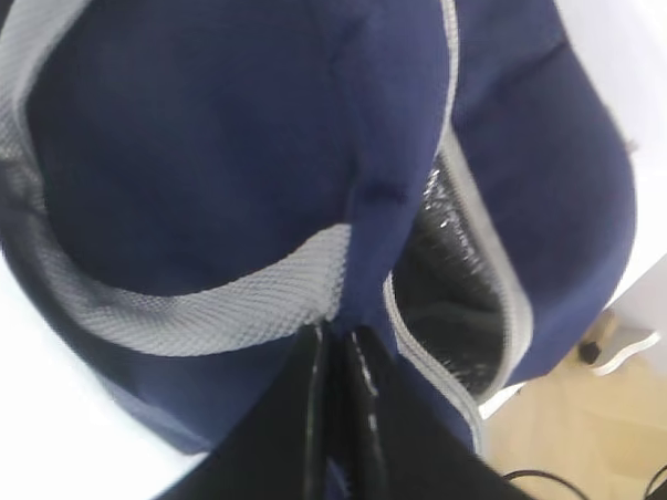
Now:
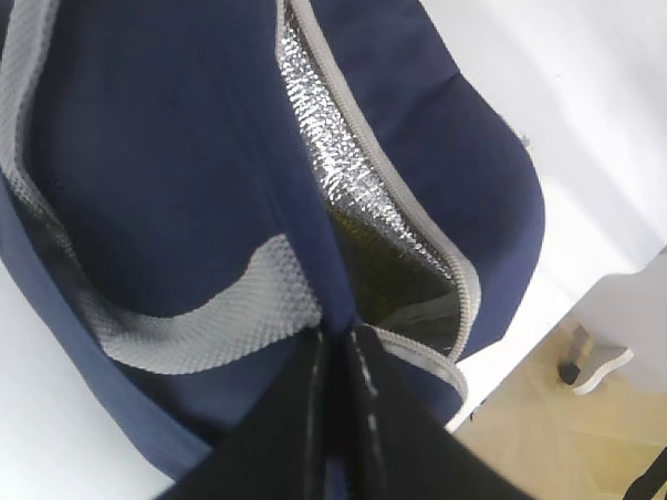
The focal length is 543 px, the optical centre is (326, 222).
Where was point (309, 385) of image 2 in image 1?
on the gripper
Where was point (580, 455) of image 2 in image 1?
[593, 435]
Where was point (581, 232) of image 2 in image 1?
[650, 200]
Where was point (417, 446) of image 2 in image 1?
on the gripper
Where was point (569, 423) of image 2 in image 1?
[585, 403]
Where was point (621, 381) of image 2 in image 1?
[641, 364]
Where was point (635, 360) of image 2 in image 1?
[660, 343]
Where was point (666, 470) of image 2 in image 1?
out of view
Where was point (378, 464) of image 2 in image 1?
on the gripper
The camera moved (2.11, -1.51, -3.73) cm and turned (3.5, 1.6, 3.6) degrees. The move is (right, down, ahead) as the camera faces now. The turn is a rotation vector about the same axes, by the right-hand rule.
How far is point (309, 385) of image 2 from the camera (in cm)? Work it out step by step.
Match in image 1: it moves with the camera, so can't triangulate
Depth by eye ≈ 9.0 cm
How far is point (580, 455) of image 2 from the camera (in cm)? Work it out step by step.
Match in image 1: (593, 435)
Lens distortion: small
Corrected for the turn = (593, 435) rotated by (-3.5, -1.6, -3.6) degrees = (595, 454)
Shift in x = 595 − 580 = 15 px
Pixels from centre = 595 − 326 = 269 px
Depth = (focal length × move right − pixels from centre × move ahead) / shift = (543 × 2.11 − 269 × (-3.73)) / 15 = (1145.73 − (-1003.37)) / 15 = 2149.1 / 15 = 143.3 cm
